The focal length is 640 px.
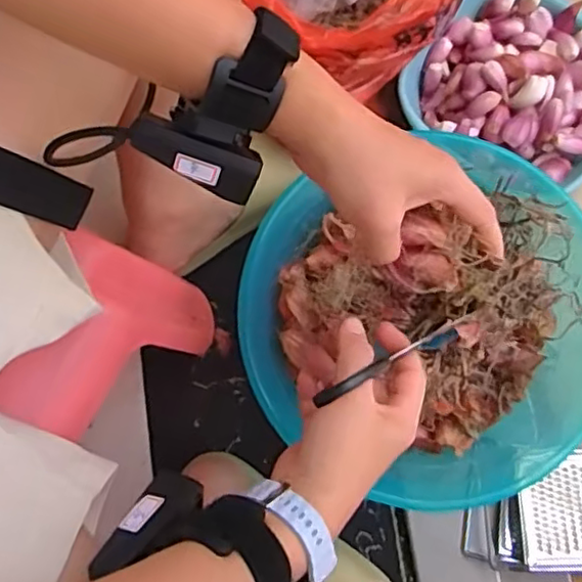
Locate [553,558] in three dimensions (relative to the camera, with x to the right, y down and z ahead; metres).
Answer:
(0.243, 0.248, 0.577)

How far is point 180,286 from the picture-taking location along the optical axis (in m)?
0.653

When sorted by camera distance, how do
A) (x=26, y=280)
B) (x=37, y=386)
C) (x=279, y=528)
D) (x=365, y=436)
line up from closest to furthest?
(x=279, y=528), (x=365, y=436), (x=26, y=280), (x=37, y=386)

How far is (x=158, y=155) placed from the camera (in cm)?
35.2

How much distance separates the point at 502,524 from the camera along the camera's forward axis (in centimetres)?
61.0

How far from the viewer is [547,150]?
0.623 metres

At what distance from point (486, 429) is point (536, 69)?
35.5cm

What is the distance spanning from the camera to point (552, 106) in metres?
0.615

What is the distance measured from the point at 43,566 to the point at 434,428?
367 mm

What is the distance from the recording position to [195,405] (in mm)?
669

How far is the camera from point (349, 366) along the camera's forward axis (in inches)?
14.77

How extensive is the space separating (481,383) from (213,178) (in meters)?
0.374

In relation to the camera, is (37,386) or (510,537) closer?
(37,386)

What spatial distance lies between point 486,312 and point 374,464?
143 millimetres

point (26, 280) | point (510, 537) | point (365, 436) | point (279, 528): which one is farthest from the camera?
point (510, 537)

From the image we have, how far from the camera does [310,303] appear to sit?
0.588m

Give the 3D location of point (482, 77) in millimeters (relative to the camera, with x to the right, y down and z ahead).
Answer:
(188, -210, 622)

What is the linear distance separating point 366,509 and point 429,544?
0.068m

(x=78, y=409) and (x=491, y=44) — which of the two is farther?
(x=491, y=44)

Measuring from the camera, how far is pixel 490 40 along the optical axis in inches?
25.23

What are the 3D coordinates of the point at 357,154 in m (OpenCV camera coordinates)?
(0.035, -0.071, 0.336)

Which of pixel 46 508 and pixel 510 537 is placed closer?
pixel 46 508

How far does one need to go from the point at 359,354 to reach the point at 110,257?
238 millimetres
